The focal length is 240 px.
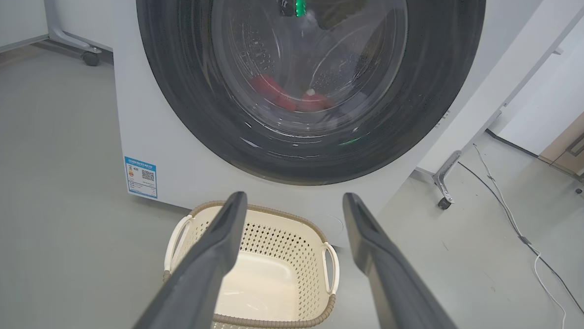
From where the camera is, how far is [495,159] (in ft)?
6.862

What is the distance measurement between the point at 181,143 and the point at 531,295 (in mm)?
1255

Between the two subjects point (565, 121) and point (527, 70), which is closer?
point (527, 70)

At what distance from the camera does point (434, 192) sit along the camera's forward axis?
3.830 ft

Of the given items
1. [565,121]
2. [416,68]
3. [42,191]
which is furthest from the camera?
[565,121]

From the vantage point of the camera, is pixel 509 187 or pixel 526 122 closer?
pixel 509 187

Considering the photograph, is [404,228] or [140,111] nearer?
[140,111]

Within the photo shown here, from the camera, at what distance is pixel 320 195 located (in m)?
0.530

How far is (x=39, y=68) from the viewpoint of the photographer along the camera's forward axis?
78.8 cm

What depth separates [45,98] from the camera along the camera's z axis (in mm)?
701

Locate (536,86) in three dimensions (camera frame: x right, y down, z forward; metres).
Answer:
(2.804, -0.890, 2.549)

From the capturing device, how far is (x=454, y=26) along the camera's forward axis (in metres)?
0.305

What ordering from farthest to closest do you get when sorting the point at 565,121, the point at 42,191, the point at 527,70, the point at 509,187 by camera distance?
the point at 565,121 → the point at 509,187 → the point at 527,70 → the point at 42,191

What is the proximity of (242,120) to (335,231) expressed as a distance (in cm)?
36.0

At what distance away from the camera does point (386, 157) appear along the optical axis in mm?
419

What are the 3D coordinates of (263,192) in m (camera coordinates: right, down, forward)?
(-0.063, 0.061, 0.534)

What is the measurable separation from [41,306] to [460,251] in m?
1.150

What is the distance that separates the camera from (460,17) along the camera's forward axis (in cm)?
29.5

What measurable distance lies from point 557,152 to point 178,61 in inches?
169.34

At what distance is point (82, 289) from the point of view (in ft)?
1.333

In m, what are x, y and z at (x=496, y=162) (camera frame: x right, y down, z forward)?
(1.794, -0.019, 2.025)

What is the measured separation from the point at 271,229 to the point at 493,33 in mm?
512
